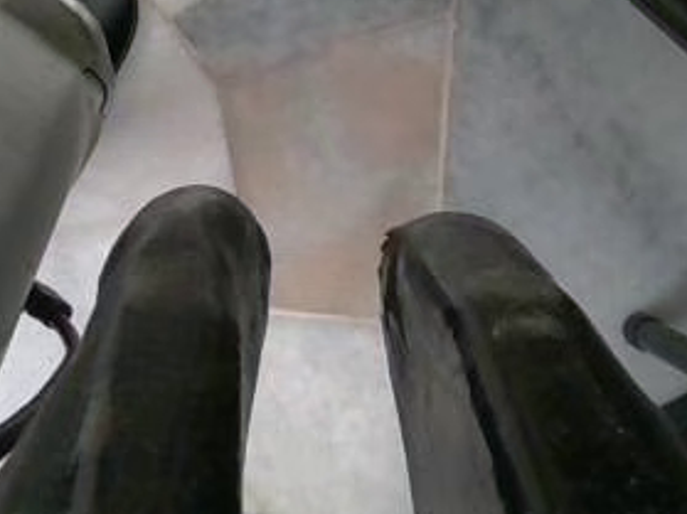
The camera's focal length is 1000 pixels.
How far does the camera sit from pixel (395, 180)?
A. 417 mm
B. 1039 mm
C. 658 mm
C
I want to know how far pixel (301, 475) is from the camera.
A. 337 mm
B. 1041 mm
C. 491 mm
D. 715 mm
D
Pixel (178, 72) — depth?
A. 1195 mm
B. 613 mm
B
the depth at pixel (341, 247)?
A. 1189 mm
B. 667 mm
B
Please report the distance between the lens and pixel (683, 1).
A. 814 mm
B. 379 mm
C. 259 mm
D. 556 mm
B
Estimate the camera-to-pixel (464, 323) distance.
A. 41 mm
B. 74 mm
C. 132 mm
B
